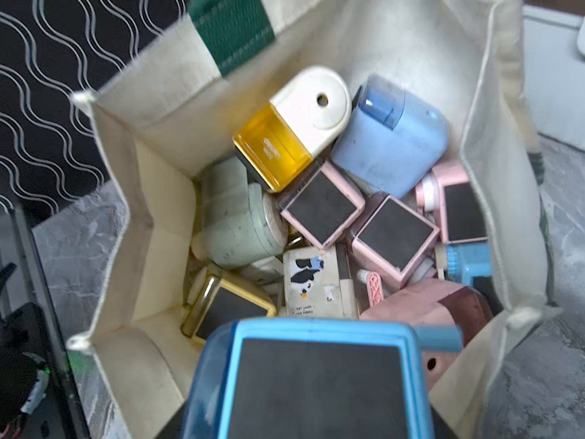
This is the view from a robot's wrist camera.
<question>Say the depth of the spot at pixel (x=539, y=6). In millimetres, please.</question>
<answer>From where the picture was taken, the spot at pixel (x=539, y=6) is about 321 millimetres away.</answer>
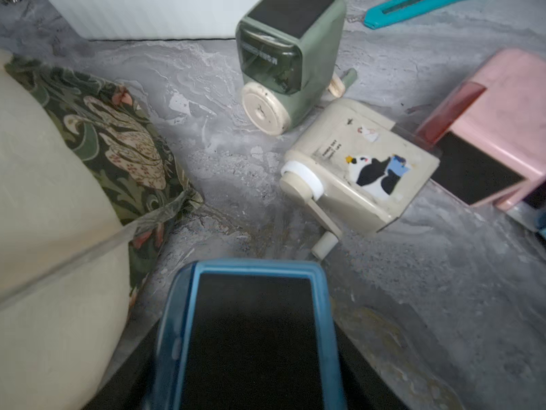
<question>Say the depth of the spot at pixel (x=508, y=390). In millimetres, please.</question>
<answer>From where the picture was taken, the spot at pixel (x=508, y=390) is about 158 millimetres away.</answer>
